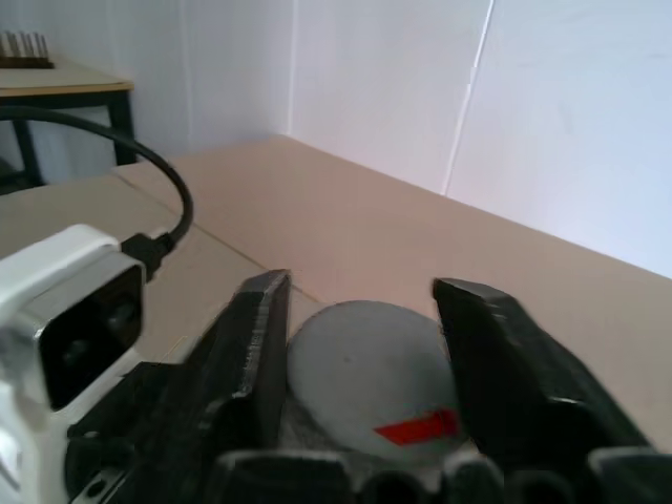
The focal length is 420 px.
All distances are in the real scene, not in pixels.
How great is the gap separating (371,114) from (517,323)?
0.742 meters

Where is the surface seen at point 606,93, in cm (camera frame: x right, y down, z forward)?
(36.7, -21.2, 54.4)

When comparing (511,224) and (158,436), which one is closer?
(158,436)

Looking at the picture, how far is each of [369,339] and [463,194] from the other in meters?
0.663

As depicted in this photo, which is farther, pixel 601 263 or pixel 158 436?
pixel 601 263

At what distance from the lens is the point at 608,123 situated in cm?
55.3

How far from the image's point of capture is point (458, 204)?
0.709 metres

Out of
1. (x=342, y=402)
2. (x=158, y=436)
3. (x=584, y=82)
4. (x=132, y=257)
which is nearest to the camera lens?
(x=158, y=436)

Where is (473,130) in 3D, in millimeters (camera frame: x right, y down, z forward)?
(229, -196, 662)

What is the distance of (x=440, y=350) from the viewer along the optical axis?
0.095m

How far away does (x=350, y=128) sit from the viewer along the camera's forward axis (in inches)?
31.57

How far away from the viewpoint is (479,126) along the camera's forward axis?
0.654 metres

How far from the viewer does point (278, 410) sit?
7.7 centimetres

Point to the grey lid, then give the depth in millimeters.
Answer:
[362, 390], 84 millimeters

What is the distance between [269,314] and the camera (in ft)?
0.244

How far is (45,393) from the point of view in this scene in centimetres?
10.8

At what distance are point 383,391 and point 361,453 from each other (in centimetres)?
1.4

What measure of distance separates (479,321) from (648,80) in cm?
61.7
